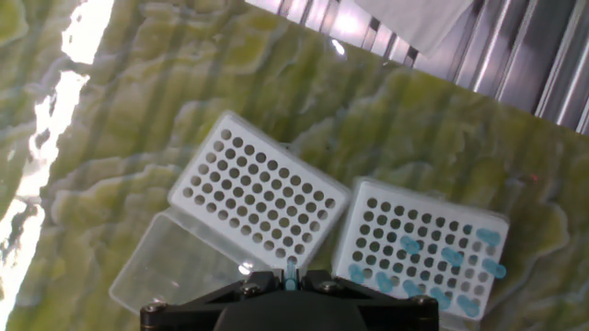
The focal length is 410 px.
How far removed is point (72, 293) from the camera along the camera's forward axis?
1.218ft

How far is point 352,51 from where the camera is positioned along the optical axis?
0.362 meters

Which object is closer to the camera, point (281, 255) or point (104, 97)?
point (281, 255)

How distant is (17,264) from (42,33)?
0.205m

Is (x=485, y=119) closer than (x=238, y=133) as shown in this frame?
No

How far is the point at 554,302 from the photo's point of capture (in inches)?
14.55

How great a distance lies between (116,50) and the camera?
1.192 feet

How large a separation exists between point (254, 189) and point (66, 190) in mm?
179

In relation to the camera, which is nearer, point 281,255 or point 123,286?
point 281,255

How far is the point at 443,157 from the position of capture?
0.365 meters

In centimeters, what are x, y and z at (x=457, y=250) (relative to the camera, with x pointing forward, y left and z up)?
(31.0, -11.9, -6.6)

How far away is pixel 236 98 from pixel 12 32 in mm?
204

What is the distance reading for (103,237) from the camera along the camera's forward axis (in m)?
0.369

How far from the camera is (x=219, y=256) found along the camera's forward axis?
0.368 m

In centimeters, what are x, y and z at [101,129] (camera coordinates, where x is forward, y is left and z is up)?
(36.6, 17.1, 2.8)

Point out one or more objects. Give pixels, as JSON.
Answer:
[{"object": "clear lid", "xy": [175, 262]}]

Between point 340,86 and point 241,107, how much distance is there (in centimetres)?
8.9

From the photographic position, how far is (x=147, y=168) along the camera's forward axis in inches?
14.43
